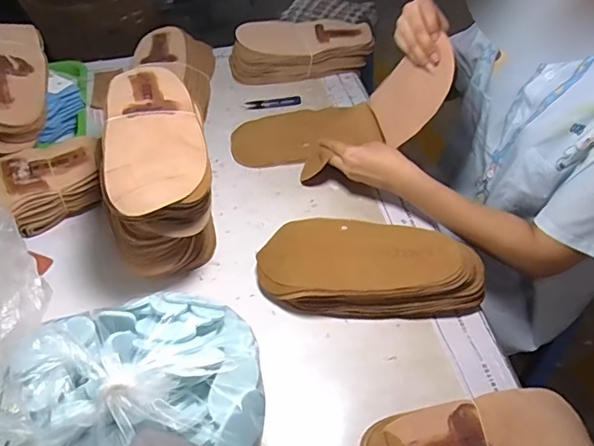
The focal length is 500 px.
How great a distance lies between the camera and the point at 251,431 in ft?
1.250

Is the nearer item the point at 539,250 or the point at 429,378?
the point at 429,378

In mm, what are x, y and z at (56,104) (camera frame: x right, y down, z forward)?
(-385, -190, 808)

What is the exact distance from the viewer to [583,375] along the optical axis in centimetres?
139.5

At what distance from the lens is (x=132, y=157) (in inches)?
23.64

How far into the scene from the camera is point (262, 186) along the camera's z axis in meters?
0.806

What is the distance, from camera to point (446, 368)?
0.606 metres

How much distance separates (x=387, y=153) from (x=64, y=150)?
1.593 ft

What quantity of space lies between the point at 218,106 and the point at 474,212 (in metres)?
0.503

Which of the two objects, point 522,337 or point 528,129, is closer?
point 528,129

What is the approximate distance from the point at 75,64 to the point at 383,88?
58.1 cm

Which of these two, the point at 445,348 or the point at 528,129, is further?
the point at 528,129

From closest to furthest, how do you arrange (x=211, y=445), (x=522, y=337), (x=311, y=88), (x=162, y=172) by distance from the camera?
(x=211, y=445) → (x=162, y=172) → (x=522, y=337) → (x=311, y=88)

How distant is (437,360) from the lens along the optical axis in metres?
0.614

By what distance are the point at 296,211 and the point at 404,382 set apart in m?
0.309

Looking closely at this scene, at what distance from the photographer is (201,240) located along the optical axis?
0.702 metres

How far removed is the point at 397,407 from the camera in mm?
565

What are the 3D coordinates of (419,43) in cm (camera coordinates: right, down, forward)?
(17.2, -25.2, 70.9)

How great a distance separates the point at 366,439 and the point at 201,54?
78.8 centimetres

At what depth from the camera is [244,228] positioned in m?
0.758

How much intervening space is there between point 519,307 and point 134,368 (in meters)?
0.685

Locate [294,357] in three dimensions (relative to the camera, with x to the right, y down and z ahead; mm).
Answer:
(-4, 166, 622)

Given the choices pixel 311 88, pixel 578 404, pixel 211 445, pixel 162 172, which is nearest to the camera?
pixel 211 445
